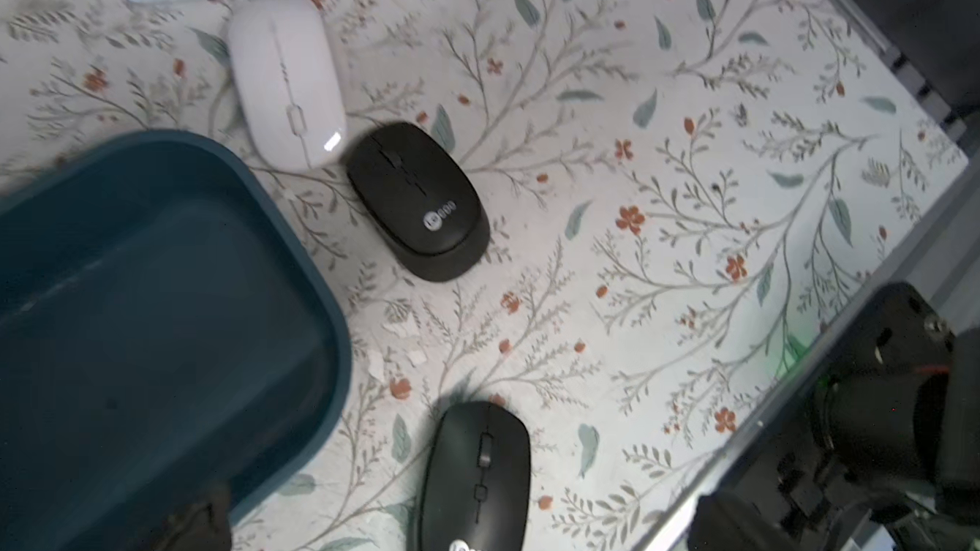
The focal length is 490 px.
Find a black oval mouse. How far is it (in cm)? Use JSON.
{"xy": [473, 484], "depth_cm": 25.0}
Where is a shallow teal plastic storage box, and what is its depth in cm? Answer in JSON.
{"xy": [55, 370], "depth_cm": 25.6}
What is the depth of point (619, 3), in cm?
35.8
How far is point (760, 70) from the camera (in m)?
0.36
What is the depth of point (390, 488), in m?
0.27
